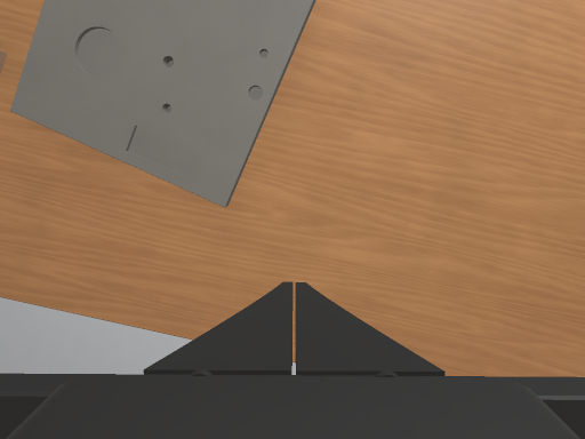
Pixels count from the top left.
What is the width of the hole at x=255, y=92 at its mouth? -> 13 millimeters
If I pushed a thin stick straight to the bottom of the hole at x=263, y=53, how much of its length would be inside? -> 5 millimeters
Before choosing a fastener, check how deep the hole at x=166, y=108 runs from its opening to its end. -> 10 millimeters
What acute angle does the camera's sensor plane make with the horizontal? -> 9°
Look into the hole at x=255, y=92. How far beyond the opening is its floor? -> 5 millimeters
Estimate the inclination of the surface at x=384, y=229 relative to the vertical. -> 90°
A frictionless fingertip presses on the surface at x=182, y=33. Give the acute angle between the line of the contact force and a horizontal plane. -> 90°
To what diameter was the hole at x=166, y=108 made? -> 8 millimeters
